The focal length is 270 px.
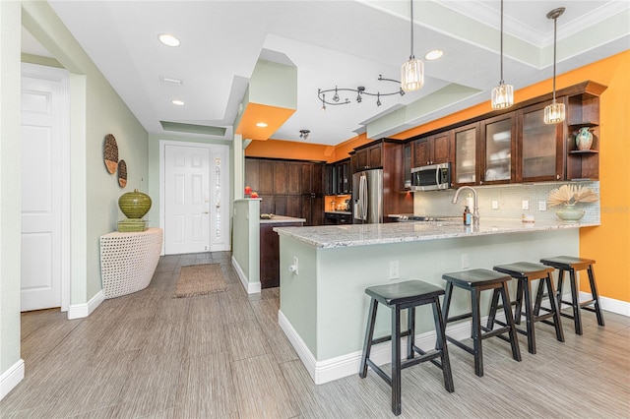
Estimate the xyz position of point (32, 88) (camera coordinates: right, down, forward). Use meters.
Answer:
(-2.70, -1.16, 2.61)

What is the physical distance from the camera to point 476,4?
7.84ft

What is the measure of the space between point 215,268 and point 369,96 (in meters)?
3.75

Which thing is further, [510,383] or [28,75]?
[28,75]

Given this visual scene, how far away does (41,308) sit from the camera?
2725 millimetres

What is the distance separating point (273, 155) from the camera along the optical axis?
7082 millimetres

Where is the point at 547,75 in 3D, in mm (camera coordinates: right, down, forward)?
(2601, -1501, 3051)

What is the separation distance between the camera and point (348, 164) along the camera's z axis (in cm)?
686

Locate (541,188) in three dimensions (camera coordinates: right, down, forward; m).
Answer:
(2.72, -0.25, 3.27)

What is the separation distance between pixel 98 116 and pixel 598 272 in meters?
5.58

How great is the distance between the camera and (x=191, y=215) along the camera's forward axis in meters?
5.89

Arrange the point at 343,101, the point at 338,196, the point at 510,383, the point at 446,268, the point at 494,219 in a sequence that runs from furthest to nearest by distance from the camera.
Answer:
the point at 338,196 > the point at 343,101 > the point at 494,219 > the point at 446,268 > the point at 510,383

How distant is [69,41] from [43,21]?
357 mm

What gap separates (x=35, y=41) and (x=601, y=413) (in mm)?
4953

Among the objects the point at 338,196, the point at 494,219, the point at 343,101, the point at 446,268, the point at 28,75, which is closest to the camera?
the point at 446,268

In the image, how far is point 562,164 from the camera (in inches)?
110

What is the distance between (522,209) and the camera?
3467 millimetres

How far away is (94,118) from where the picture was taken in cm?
284

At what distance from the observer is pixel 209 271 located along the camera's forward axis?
4312 mm

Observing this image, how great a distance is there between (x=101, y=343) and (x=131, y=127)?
335cm

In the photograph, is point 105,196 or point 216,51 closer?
point 216,51

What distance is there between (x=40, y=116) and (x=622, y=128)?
563 cm
